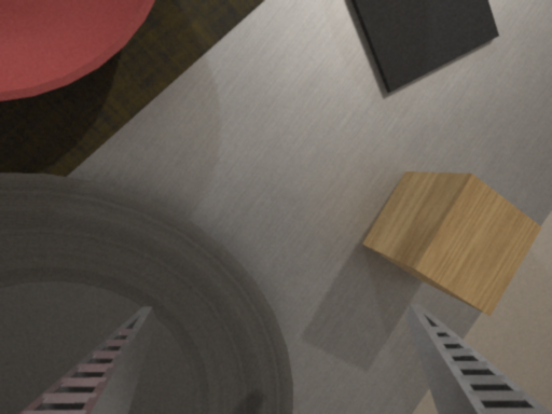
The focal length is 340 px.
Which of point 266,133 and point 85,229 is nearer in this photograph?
point 85,229

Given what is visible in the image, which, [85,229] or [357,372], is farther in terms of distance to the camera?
[357,372]

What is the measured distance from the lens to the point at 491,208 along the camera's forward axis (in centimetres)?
15.5

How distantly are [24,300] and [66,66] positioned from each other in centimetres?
10.6

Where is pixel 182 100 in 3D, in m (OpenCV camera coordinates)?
(-0.046, -0.052, 0.165)

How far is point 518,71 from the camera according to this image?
207 millimetres

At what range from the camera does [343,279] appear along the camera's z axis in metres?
0.197

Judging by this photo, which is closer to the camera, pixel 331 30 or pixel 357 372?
pixel 331 30

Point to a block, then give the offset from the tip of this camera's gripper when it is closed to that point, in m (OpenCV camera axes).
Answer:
(454, 235), offset (0.078, -0.026, 0.029)

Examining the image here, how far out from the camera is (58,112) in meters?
0.154

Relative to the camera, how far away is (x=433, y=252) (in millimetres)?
150

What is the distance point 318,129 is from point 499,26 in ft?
0.422

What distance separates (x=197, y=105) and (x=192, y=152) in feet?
0.077

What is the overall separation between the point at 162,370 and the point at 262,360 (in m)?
0.052

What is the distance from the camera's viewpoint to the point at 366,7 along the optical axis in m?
0.177

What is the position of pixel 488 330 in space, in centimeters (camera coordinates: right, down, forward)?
(70.7, 41.0, 112.5)

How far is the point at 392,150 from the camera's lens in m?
0.194

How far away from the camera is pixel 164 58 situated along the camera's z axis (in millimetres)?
161
